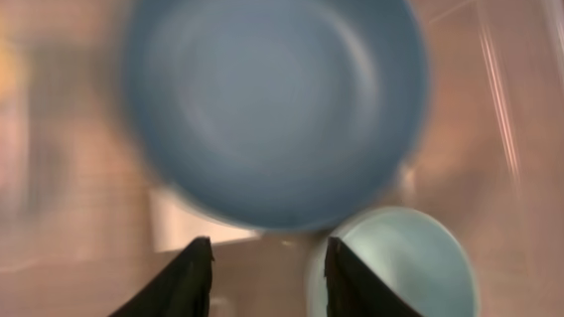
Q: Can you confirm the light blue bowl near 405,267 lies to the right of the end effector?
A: Yes
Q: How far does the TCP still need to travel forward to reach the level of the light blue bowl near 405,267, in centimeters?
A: 11.0
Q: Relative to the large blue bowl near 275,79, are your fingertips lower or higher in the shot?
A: Lower
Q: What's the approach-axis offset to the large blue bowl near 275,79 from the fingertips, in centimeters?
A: 17.3
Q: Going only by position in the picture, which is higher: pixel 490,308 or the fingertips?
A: The fingertips
